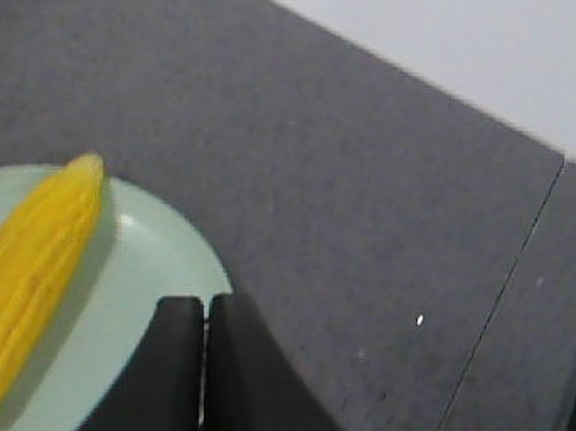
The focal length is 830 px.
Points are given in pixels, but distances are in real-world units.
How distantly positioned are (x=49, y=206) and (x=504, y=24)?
1.292 ft

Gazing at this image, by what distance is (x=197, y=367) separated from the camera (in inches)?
3.76

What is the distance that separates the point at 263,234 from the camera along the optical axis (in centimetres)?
53.9

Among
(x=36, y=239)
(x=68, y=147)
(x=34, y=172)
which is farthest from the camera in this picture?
(x=68, y=147)

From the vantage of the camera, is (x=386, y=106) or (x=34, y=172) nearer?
(x=34, y=172)

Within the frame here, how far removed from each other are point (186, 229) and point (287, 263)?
0.075 metres

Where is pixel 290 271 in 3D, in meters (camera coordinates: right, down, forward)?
(0.002, 0.035, 0.525)

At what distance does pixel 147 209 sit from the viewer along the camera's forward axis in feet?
1.619

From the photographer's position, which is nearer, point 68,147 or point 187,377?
point 187,377

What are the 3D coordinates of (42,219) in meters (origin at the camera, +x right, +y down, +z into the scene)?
(-0.128, 0.003, 0.431)

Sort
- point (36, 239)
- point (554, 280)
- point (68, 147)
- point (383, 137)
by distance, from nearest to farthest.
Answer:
point (36, 239) → point (68, 147) → point (554, 280) → point (383, 137)

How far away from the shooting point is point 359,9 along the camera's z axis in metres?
0.707

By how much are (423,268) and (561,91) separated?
0.687 ft

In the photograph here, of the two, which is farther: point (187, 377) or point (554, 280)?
point (554, 280)

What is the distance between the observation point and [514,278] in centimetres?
57.9

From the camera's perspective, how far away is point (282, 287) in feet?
1.688

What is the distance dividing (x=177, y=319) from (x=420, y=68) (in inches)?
24.91

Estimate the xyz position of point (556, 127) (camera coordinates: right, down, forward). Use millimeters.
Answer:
(213, -71, 686)

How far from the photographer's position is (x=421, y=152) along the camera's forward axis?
2.103 ft

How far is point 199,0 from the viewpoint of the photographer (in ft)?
2.288

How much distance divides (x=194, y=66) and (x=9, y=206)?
215 mm

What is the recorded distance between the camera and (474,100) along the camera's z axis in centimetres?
70.6

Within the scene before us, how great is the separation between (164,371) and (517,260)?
0.527 metres
